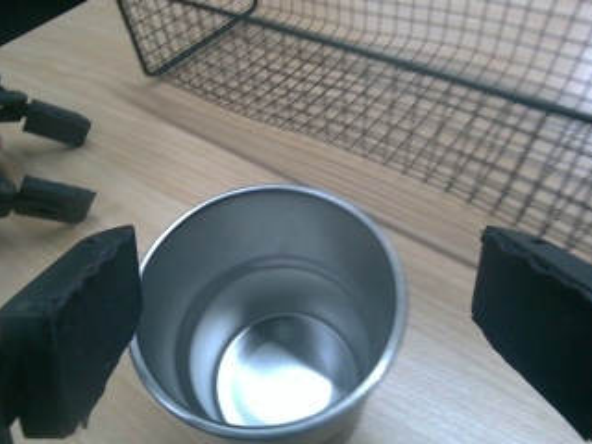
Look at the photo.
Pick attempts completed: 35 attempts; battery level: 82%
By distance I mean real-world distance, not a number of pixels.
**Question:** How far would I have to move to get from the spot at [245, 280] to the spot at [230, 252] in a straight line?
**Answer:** 0.016 m

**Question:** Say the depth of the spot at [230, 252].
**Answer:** 0.158 m

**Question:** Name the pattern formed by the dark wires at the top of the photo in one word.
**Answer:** Grid

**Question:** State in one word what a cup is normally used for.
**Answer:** Drinking

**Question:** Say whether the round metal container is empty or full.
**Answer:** Empty

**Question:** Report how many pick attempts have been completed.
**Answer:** 35 pick attempts have been completed.

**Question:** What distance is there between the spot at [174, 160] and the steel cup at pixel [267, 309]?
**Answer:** 0.144 m

